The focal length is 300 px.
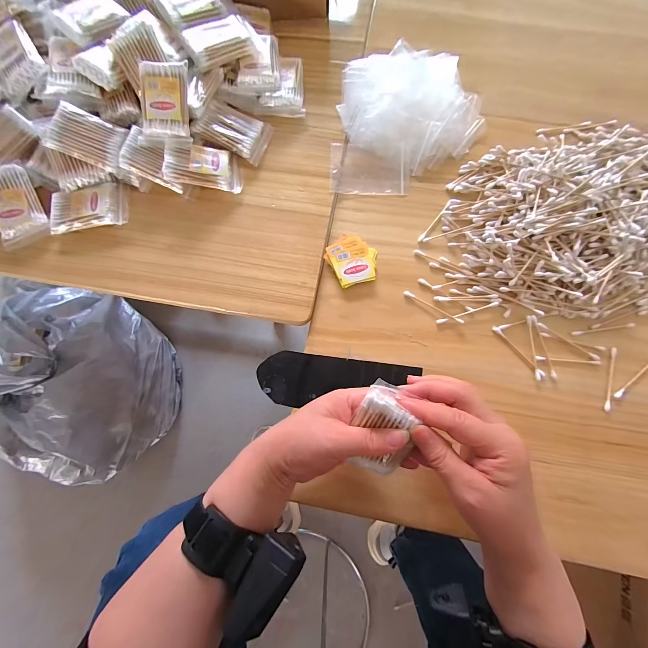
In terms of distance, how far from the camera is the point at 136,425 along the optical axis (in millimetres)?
727

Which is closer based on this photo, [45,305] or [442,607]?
[442,607]

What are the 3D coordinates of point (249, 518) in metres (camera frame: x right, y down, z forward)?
(-0.061, 0.160, 0.246)

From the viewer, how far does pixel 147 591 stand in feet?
0.727

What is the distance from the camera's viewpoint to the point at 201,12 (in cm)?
37.5

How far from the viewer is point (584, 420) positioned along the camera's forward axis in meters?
0.317

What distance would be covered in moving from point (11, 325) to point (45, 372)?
0.122 m

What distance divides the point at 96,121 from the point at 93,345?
0.473 m

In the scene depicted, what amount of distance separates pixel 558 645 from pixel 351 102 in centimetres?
55.9

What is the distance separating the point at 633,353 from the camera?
333mm

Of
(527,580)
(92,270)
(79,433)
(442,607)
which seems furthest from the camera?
(79,433)

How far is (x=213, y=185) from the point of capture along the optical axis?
36.5 centimetres

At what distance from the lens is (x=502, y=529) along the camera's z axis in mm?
204

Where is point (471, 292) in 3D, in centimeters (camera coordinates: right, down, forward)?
(17.1, -3.7, 34.8)

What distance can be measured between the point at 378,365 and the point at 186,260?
26.0 centimetres

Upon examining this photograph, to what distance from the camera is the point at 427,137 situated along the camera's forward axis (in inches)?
14.98

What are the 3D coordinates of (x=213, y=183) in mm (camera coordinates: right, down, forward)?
(-134, -171, 363)

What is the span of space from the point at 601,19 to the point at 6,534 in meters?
1.707

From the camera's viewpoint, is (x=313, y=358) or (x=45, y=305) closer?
(x=313, y=358)

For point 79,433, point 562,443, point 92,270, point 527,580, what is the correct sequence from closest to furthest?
point 527,580 → point 562,443 → point 92,270 → point 79,433

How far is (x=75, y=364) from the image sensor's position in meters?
0.625

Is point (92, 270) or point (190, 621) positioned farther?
point (92, 270)

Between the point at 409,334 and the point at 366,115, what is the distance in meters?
0.285
